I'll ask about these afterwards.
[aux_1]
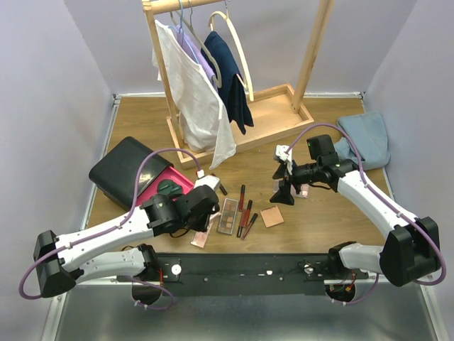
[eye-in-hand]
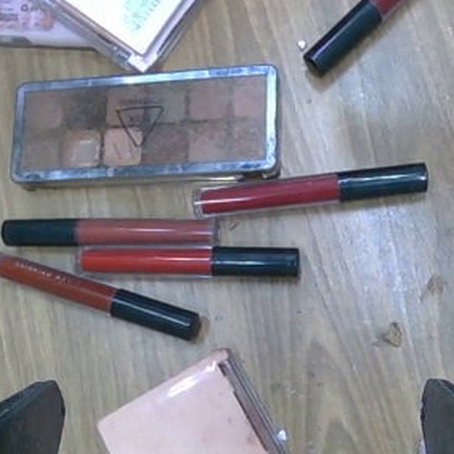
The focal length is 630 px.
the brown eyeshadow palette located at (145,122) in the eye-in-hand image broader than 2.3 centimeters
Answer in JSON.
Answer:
{"value": true}
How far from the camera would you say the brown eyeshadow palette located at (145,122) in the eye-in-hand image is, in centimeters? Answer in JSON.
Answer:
{"value_cm": 29.7}
